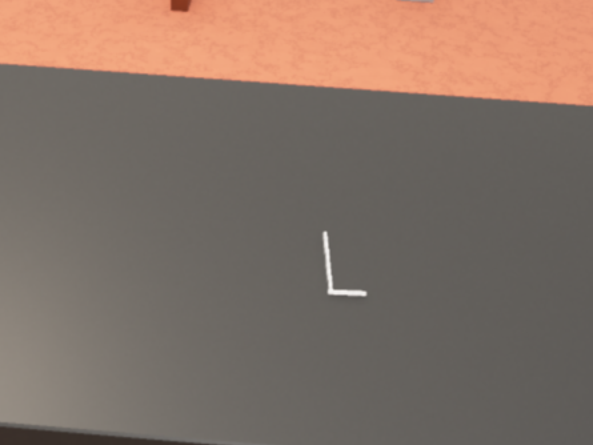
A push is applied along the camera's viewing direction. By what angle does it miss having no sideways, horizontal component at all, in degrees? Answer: 54
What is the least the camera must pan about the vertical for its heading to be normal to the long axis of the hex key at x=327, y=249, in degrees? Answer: 88
